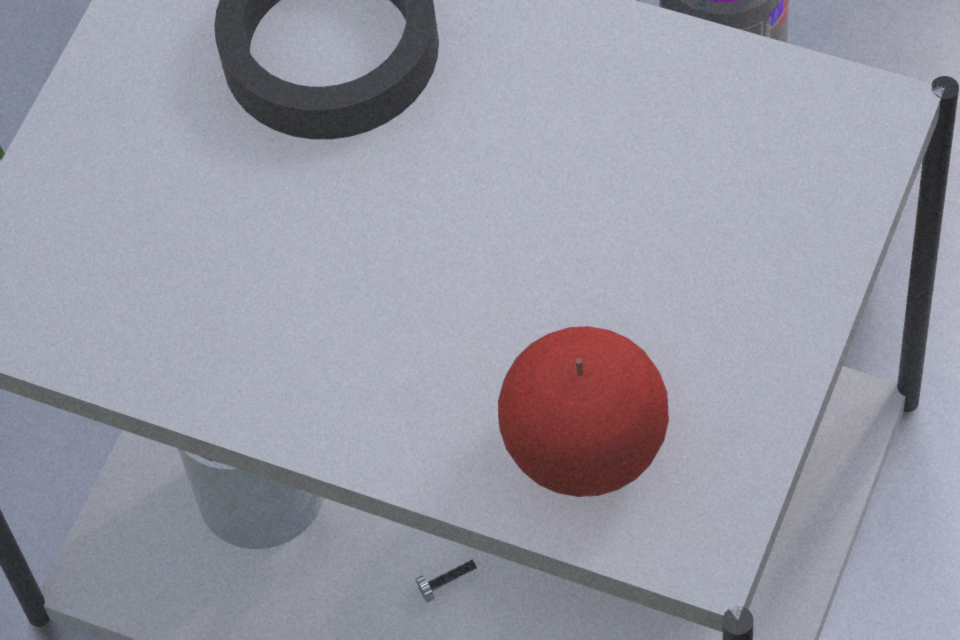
Camera distance of the bolt near (442, 579)? A rough figure will do.
1.5 metres
Which one is farther, camera-wise: pixel (327, 112) or pixel (178, 630)?
Pixel (178, 630)
the depth at pixel (439, 227)? A rough figure will do.
1.3 metres
Are the camera and pixel (495, 567) separated by more than 3 metres? Reply YES or NO.
NO
